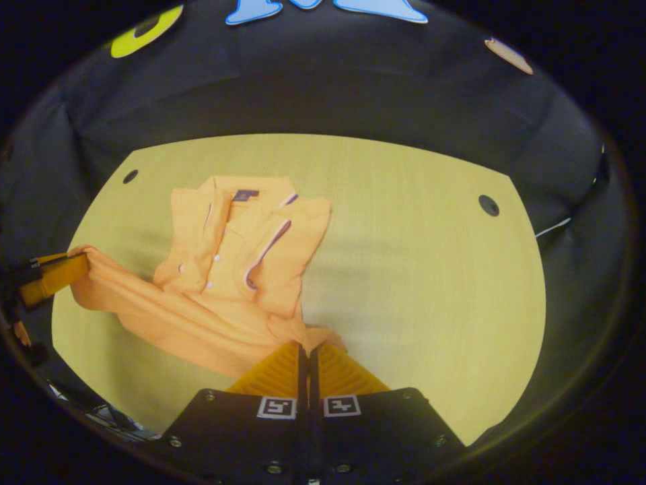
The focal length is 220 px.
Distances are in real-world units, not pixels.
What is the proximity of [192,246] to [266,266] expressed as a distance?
12.9 centimetres

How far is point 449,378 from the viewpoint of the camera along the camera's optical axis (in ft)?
0.647

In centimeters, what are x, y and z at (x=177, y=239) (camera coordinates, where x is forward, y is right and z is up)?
(29.3, -23.3, 0.7)

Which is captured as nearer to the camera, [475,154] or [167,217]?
[167,217]

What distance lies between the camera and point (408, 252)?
29.6cm

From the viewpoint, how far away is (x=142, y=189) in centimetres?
36.3

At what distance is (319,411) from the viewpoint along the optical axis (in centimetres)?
6.0

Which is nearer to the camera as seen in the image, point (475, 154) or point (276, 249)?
point (276, 249)

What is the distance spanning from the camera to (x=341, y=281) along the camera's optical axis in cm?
27.4

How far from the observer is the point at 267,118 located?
0.412 m

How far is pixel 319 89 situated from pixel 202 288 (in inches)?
17.91

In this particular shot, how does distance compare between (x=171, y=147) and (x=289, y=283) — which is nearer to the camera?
(x=289, y=283)

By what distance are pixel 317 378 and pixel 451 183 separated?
0.444 meters

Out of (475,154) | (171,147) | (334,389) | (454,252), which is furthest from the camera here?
(171,147)

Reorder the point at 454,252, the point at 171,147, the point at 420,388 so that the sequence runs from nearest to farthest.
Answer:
the point at 420,388, the point at 454,252, the point at 171,147

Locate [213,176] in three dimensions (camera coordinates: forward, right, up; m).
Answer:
(0.370, -0.213, 0.151)

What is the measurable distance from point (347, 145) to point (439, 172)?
20.8cm

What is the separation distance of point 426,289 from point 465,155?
1.334 ft

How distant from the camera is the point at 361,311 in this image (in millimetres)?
253

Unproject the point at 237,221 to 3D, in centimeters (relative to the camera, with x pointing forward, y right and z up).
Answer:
(31.2, -13.1, 3.6)

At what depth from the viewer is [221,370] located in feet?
0.583

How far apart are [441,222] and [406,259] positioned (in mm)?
108

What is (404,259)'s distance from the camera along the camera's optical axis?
0.291 metres
